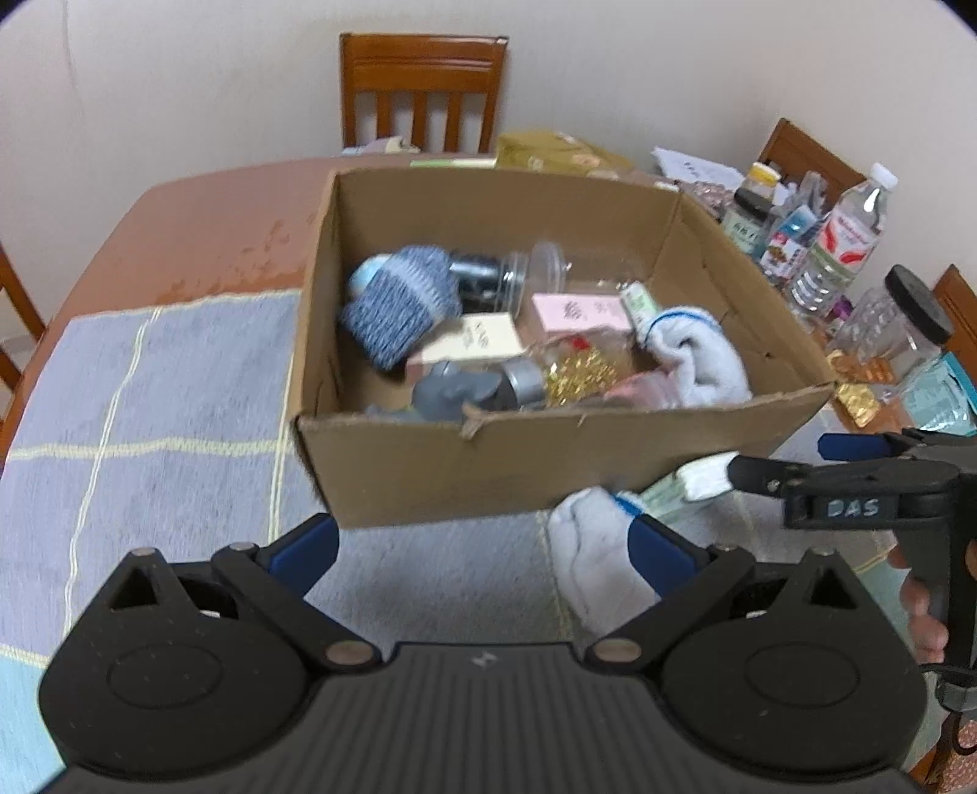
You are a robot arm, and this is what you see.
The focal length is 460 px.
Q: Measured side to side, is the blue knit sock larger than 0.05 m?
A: yes
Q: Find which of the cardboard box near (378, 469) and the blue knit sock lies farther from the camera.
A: blue knit sock
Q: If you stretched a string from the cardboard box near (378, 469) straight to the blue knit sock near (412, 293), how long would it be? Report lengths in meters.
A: 0.123
